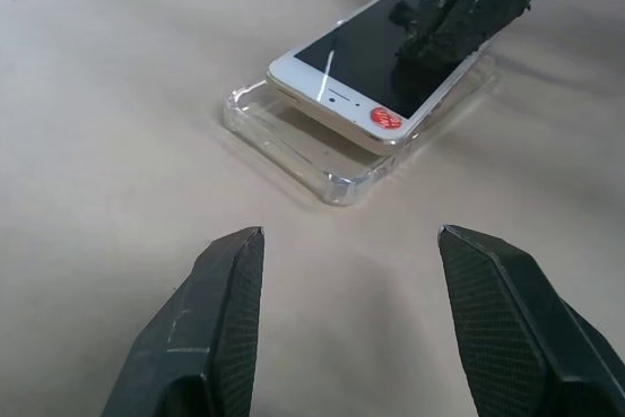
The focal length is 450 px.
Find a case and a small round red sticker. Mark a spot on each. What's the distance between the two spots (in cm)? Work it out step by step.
Case: at (332, 166), depth ≈ 15.6 cm
Small round red sticker: at (381, 115), depth ≈ 15.2 cm
Offset in the image plane ≈ 2.3 cm
Depth offset = 15.6 - 15.2 = 0.4 cm
Distance = √(offset in the image plane² + depth offset²) = √(2.3² + 0.4²) = 2.3 cm
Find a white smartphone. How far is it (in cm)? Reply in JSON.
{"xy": [343, 79], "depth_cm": 16.1}
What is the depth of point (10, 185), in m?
0.132
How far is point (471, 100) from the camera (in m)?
0.194
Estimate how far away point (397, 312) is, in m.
0.122
